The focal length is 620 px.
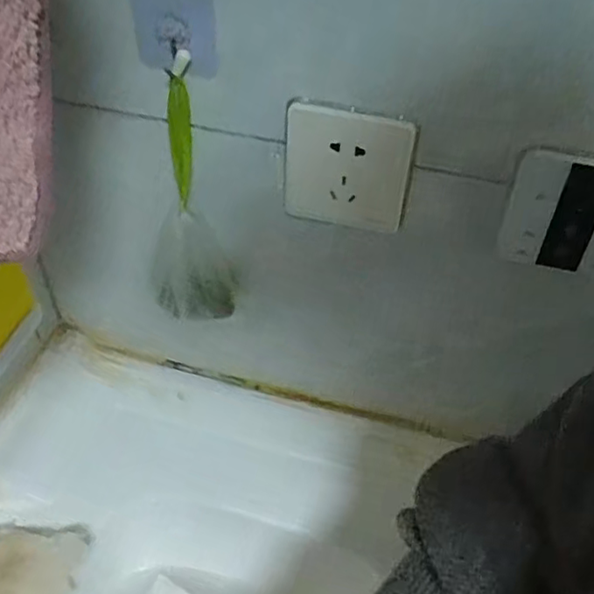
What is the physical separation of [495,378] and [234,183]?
0.294m

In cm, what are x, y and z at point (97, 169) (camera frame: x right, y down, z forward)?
(-16.6, -10.6, 52.0)

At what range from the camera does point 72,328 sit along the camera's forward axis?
26.60 inches

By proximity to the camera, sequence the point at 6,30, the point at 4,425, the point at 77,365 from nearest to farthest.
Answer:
the point at 6,30 → the point at 4,425 → the point at 77,365

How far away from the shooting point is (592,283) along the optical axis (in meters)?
0.446

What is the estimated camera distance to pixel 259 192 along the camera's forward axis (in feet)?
1.567

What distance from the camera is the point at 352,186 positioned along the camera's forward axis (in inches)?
17.53

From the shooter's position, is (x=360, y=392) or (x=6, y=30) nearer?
(x=6, y=30)

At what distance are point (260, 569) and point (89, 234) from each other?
361 mm

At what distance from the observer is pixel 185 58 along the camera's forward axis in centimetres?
40.6

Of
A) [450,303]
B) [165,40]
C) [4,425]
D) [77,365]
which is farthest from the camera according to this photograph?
[77,365]

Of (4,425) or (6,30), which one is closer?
(6,30)

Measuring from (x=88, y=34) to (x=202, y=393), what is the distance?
37.8 centimetres

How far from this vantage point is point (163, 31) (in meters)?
0.398

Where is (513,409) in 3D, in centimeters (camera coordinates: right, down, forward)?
(20.4, 10.6, 58.4)

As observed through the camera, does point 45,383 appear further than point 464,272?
Yes

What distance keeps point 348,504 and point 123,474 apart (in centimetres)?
22.0

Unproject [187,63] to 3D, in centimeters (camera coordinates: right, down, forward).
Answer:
(-7.2, -15.5, 41.2)

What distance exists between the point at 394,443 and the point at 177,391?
23.7 cm

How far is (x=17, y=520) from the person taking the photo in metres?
0.573

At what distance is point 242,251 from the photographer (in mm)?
531

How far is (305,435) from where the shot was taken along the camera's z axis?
2.118ft

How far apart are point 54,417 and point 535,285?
1.549 ft
